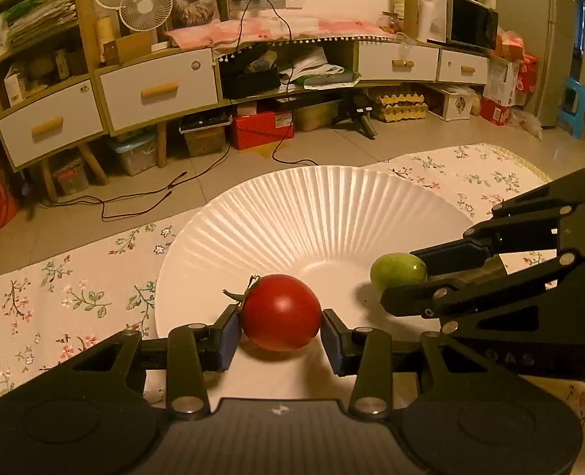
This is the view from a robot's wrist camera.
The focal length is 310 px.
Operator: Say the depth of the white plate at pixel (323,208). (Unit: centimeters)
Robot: 23.5 cm
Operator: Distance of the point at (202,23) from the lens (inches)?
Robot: 37.2 in
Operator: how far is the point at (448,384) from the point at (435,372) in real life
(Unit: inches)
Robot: 0.3 in
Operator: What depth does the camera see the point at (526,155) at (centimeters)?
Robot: 118.3 cm
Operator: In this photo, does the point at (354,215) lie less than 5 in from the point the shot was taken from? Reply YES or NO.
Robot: NO
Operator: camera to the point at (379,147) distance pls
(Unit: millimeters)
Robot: 1109 mm
